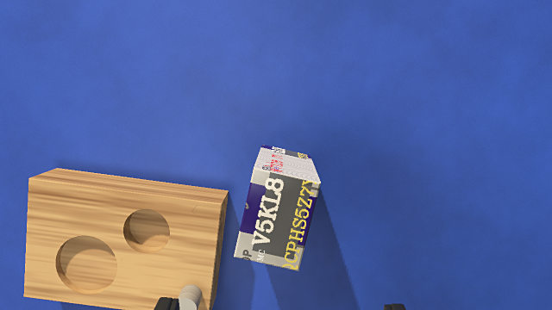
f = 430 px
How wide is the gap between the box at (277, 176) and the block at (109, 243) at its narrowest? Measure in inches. 0.6
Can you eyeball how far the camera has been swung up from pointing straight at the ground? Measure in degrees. 9
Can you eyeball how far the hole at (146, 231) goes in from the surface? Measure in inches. 0.4
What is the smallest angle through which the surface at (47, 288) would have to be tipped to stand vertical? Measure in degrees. 90
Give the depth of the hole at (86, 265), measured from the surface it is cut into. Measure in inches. 0.2
